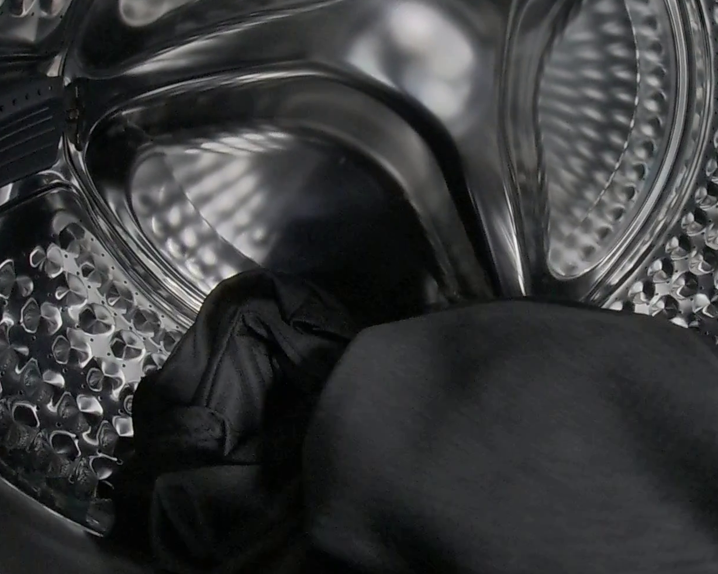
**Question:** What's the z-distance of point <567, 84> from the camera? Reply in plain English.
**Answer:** The camera's distance to point <567, 84> comes out to 156 mm.

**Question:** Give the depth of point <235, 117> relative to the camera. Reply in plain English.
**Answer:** Looking through the camera, point <235, 117> is about 179 mm away.

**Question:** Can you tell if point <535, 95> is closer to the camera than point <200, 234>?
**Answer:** Yes

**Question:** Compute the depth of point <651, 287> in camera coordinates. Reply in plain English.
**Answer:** The range from the camera to point <651, 287> is 181 mm.

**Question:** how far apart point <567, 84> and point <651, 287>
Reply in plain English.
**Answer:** The Euclidean distance from point <567, 84> to point <651, 287> measures 174 mm.

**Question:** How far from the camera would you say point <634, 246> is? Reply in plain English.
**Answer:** The photo places point <634, 246> at a depth of 203 mm.

